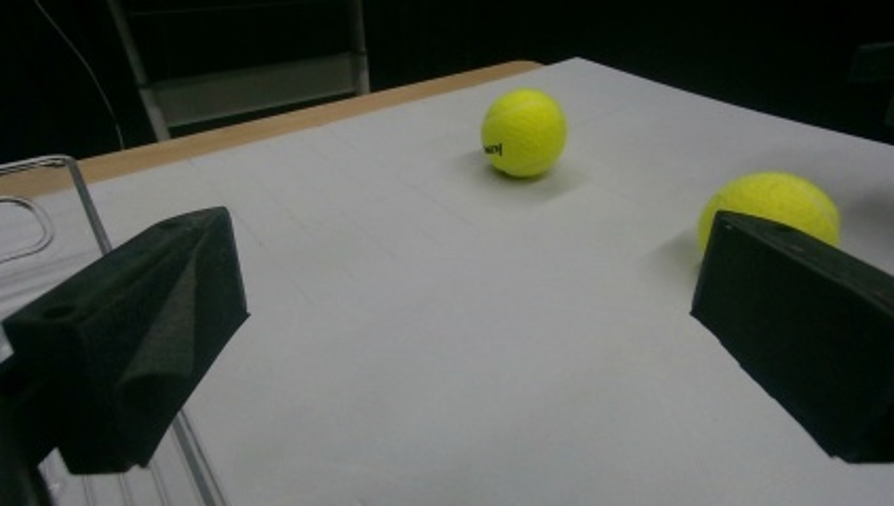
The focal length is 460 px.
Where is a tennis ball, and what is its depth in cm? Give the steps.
Pixel: (523, 127)
Opposite edges: (523, 89), (523, 176)
Size in the image = 176 - 89 = 87 px
Real size: about 6.3 cm
Depth = focal length * real size / size in the image = 460 * 6.3 / 87 = 33.3 cm
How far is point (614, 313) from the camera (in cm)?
24.9
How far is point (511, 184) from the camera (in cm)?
35.9
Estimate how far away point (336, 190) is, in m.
0.35
